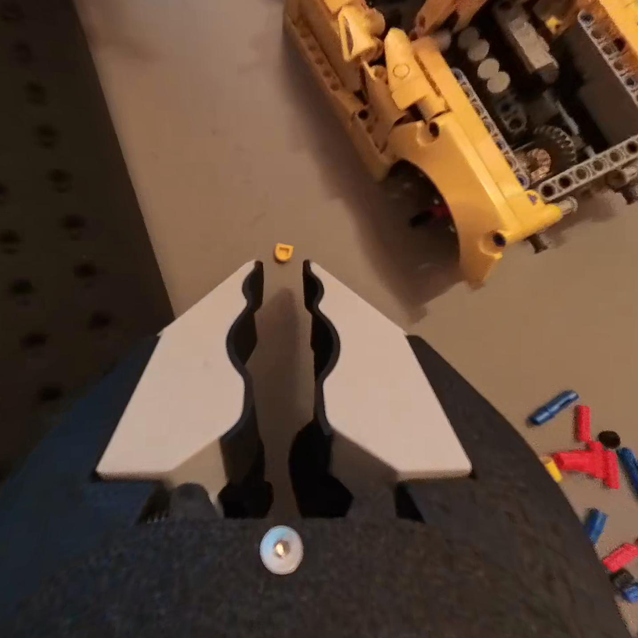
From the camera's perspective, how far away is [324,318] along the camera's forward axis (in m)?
0.102

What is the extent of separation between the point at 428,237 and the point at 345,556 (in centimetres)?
15.6

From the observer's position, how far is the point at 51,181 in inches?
5.38

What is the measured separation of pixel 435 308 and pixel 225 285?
0.106 metres

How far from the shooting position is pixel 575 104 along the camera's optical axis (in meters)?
0.171

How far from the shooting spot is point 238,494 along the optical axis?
152 millimetres

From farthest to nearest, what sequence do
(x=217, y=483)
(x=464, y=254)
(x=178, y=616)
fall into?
(x=464, y=254), (x=217, y=483), (x=178, y=616)

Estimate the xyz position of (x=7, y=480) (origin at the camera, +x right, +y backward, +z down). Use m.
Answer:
(-0.110, -0.120, 0.057)

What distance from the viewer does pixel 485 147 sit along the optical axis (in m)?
0.135

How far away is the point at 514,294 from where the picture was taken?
0.182m

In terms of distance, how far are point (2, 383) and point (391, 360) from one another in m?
0.138

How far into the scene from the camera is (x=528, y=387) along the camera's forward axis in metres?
0.178

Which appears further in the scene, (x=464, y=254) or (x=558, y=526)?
(x=464, y=254)

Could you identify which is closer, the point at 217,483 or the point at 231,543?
the point at 231,543

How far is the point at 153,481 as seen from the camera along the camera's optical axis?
0.202ft

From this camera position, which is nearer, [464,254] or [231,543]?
[231,543]

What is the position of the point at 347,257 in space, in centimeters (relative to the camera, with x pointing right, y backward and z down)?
(1.3, -17.3, -3.1)

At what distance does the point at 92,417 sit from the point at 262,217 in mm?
123

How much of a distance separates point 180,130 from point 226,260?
2.78 inches

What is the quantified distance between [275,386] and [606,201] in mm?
191

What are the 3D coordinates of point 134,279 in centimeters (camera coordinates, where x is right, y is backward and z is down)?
(-7.8, -14.4, -1.7)

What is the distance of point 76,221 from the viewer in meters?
0.138

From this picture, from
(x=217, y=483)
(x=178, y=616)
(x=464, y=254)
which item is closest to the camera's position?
(x=178, y=616)
